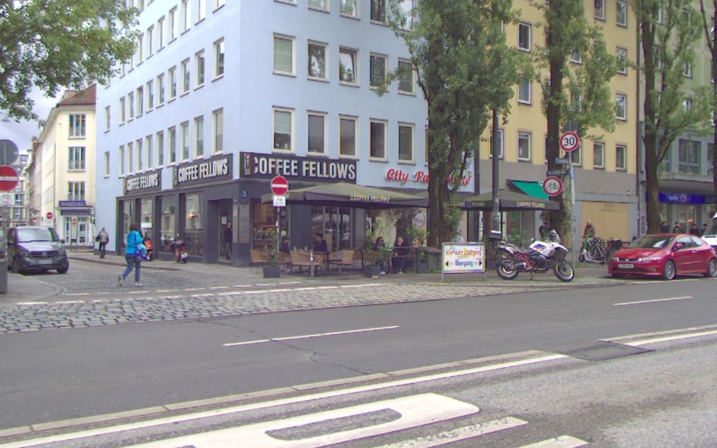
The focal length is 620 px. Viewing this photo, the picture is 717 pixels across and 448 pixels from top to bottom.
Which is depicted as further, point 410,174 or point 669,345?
point 410,174

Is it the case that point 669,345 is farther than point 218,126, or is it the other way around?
point 218,126

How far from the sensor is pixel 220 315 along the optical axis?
10546mm

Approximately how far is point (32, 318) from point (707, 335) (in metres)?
9.72

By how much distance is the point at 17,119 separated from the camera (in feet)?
43.9

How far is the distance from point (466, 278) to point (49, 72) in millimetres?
11958

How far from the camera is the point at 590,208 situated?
38.4 metres

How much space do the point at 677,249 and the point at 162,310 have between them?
57.5 ft

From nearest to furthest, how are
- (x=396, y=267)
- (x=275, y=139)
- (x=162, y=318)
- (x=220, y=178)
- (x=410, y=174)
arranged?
(x=162, y=318), (x=396, y=267), (x=220, y=178), (x=275, y=139), (x=410, y=174)

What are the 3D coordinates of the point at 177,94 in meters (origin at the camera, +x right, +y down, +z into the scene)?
(-8.80, -6.08, 28.87)

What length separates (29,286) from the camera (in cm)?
1403

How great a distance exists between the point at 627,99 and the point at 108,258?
3260 centimetres

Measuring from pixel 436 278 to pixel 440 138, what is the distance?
271 inches

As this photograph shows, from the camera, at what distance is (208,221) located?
26143mm

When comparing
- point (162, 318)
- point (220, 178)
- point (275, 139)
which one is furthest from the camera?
point (275, 139)

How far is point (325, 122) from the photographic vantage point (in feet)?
87.5

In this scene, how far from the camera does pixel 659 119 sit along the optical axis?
3005 centimetres

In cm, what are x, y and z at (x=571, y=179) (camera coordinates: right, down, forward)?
(1206, -248, 3747)

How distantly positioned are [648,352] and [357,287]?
27.0ft

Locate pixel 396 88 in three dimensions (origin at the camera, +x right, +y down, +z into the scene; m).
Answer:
(1.68, -6.12, 29.33)

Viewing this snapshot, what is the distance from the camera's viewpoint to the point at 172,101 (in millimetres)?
29237

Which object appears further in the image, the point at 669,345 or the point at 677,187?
the point at 677,187

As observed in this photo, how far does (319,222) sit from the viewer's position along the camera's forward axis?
26641mm
